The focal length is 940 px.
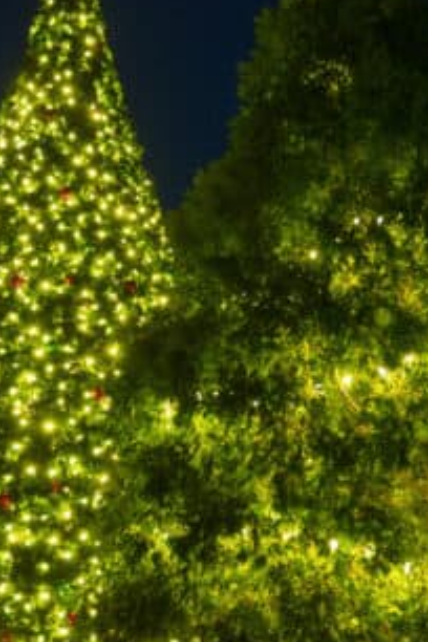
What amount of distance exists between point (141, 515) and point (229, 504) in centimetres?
54

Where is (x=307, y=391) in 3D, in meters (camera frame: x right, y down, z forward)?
(0.39, 0.30, 3.98)

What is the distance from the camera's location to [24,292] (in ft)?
23.1

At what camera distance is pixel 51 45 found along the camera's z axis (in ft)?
26.1

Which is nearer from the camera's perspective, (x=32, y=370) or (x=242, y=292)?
(x=242, y=292)

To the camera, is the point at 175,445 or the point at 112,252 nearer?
the point at 175,445

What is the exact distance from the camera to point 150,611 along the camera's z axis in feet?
13.4

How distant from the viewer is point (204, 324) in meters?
4.16

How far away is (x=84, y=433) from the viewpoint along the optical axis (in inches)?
265

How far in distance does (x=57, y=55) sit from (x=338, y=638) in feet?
18.9

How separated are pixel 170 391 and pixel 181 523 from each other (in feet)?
1.88

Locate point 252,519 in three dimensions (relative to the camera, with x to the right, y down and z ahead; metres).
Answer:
(0.16, 0.81, 3.87)

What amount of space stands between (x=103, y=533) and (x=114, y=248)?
3.34 metres

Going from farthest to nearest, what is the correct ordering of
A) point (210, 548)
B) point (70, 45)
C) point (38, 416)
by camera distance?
point (70, 45)
point (38, 416)
point (210, 548)

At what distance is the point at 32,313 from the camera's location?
700cm

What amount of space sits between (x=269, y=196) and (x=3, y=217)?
3590mm

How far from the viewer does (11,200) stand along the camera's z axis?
733cm

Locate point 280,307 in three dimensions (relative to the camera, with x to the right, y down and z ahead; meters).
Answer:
(0.27, -0.06, 3.95)

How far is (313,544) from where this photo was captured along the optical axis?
387 centimetres

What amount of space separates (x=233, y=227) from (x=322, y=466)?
1.20 metres

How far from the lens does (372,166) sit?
13.2ft

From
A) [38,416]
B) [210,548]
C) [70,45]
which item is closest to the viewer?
[210,548]

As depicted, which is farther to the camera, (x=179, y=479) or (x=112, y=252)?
(x=112, y=252)
